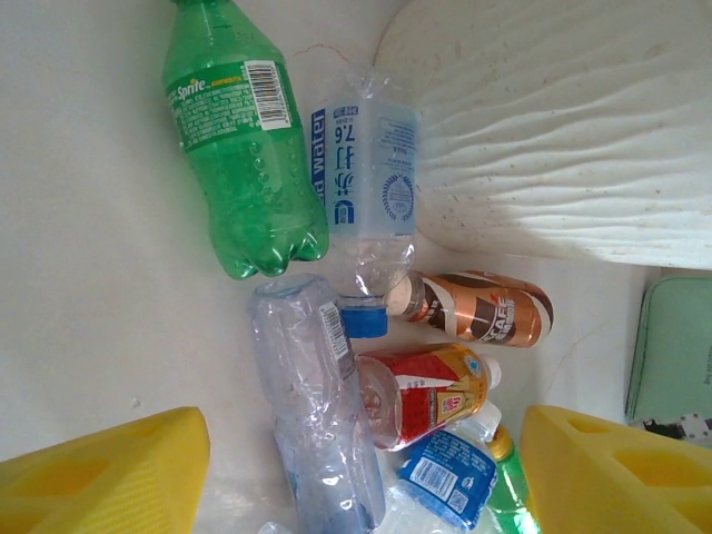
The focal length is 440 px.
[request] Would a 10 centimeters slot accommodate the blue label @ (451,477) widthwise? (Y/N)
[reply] Y
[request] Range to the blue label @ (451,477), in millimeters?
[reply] roughly 301 millimeters
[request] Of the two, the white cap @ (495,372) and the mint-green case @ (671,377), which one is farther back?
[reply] the mint-green case
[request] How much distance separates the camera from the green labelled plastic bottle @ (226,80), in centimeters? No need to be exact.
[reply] roughly 19 centimeters
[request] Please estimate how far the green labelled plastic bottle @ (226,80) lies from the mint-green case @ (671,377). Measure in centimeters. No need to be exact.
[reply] roughly 69 centimeters
